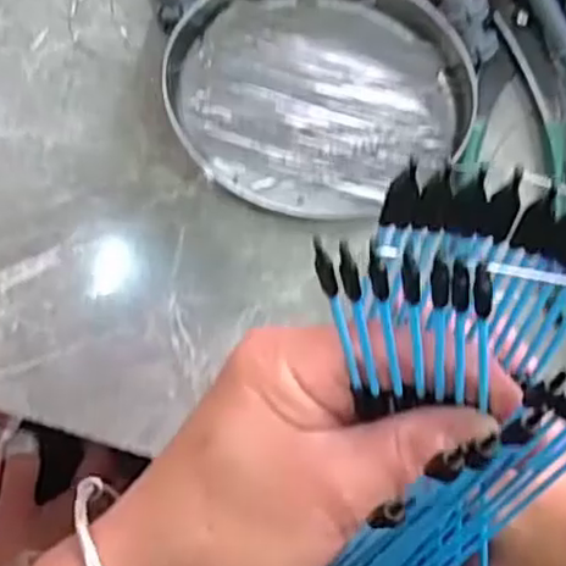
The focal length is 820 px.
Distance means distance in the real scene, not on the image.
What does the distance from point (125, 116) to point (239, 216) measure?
0.234 ft

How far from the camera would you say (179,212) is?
37.7 cm

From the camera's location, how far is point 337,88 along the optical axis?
386 millimetres

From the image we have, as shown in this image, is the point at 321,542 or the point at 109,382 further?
the point at 109,382

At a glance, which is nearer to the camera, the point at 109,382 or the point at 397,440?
the point at 397,440

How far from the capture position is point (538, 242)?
204 mm

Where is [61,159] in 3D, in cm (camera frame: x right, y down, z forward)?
(-10.1, -5.7, 37.8)

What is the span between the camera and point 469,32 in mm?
362

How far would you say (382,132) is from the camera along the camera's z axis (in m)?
0.374

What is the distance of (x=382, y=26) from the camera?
38.7 cm

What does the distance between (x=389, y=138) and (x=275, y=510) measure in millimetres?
212

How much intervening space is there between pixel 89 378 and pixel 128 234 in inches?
2.62

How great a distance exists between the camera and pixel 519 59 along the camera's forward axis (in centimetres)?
38.1

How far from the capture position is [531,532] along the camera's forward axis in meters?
0.296

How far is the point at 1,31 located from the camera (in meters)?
0.386

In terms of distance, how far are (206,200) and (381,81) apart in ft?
0.331

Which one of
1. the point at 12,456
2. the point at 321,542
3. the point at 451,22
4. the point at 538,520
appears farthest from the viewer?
the point at 12,456

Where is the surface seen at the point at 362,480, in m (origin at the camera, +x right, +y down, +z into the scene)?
(0.021, 0.051, 0.213)

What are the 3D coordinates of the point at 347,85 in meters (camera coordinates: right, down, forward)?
(0.030, -0.094, 0.386)

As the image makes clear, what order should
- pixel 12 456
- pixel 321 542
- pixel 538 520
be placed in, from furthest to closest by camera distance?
pixel 12 456
pixel 538 520
pixel 321 542

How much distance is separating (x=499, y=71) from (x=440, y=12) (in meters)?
0.045

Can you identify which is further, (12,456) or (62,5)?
(12,456)

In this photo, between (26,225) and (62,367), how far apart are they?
0.217ft
